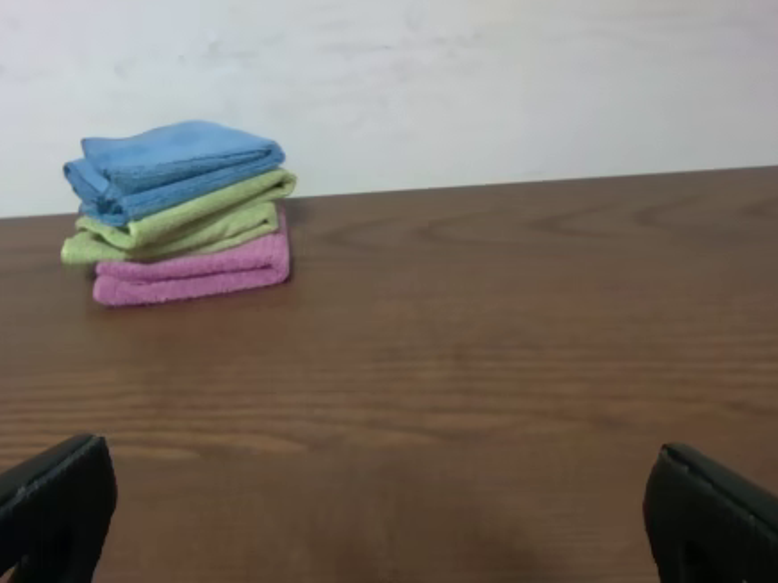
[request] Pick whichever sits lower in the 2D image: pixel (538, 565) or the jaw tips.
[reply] pixel (538, 565)
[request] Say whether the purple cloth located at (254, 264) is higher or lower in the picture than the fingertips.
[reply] higher
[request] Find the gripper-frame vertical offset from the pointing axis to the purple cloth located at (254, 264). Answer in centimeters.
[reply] down 13.7 centimeters
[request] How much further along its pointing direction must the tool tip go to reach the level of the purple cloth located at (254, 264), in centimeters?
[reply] around 35.3 centimeters
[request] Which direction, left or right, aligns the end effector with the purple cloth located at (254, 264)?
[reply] left
